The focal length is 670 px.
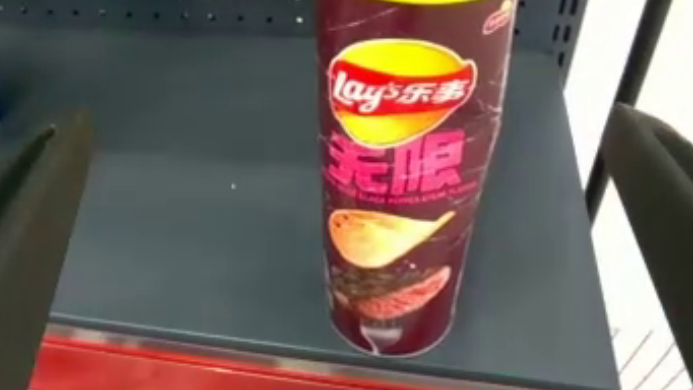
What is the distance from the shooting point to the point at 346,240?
0.280 m

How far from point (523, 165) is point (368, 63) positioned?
0.797 feet

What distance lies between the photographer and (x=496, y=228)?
392mm

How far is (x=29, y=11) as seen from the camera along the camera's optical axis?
1.861 feet

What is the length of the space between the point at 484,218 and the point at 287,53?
0.228 m

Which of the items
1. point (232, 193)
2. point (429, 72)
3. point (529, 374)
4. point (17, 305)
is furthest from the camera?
point (232, 193)

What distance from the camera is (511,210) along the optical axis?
402 millimetres

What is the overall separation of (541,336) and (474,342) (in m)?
0.033

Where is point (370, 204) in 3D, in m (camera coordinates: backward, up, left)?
(-0.256, -0.003, -0.009)

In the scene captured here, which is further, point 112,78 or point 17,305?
point 112,78

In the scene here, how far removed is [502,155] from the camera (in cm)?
43.6

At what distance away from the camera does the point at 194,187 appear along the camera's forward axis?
42.1 cm

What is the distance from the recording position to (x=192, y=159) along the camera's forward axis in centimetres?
44.1

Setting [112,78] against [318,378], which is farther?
[112,78]

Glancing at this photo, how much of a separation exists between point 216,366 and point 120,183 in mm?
153

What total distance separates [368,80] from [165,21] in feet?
1.316

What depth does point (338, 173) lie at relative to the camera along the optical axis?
0.254m

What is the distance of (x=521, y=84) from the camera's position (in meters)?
0.489

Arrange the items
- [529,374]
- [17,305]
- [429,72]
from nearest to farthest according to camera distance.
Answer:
[17,305] < [429,72] < [529,374]

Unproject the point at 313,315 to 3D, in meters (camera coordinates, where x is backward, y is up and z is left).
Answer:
(-0.348, -0.062, 0.017)

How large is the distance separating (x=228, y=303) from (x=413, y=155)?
0.538 feet

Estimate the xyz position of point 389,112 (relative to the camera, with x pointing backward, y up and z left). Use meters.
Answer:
(-0.223, 0.027, -0.014)

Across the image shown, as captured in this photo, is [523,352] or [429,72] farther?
[523,352]
